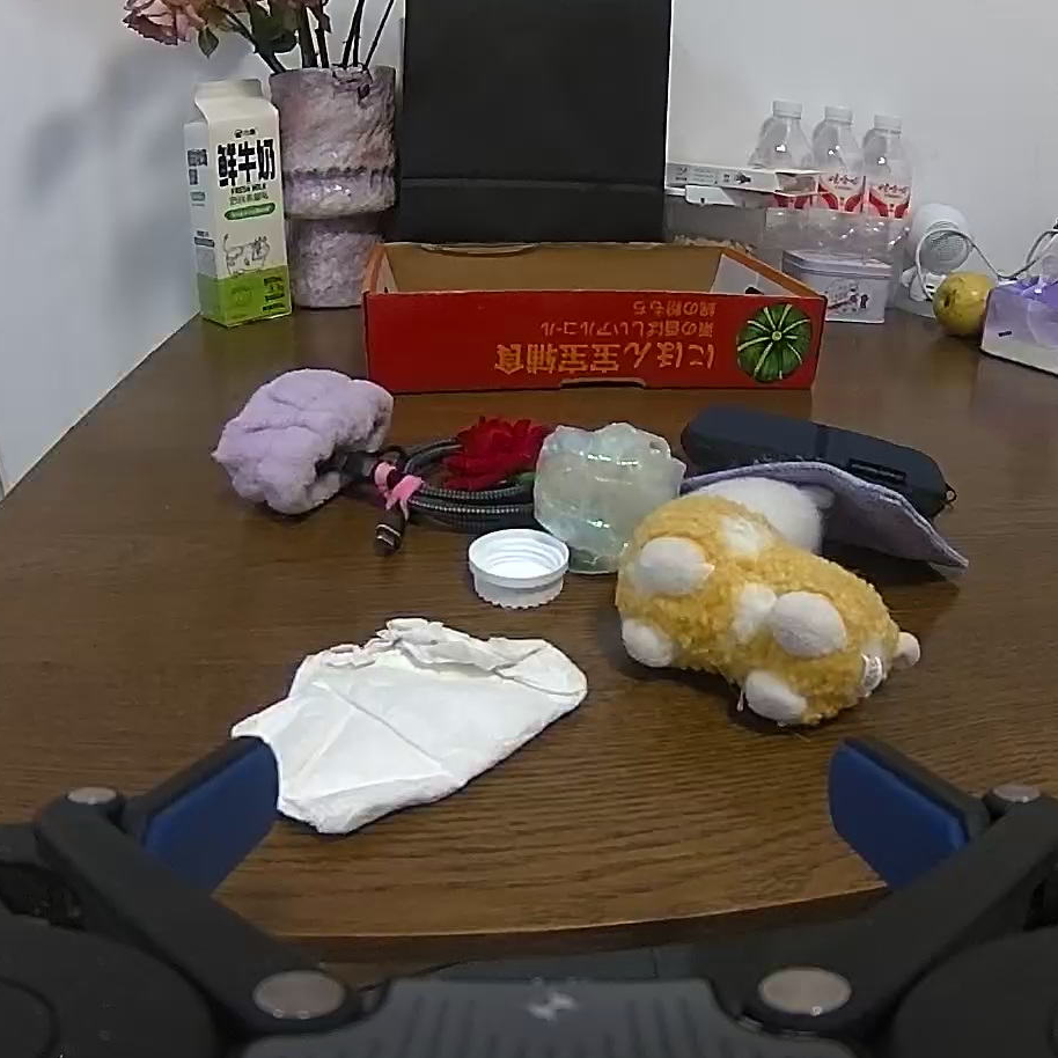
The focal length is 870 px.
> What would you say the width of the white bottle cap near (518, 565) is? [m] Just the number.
0.040
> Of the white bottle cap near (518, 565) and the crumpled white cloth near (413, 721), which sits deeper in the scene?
white bottle cap
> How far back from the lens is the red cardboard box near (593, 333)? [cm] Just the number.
58.6
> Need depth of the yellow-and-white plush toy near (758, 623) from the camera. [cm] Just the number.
27.7
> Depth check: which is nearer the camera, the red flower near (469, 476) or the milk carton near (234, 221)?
red flower
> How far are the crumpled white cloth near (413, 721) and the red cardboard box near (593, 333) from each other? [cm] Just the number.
37.6
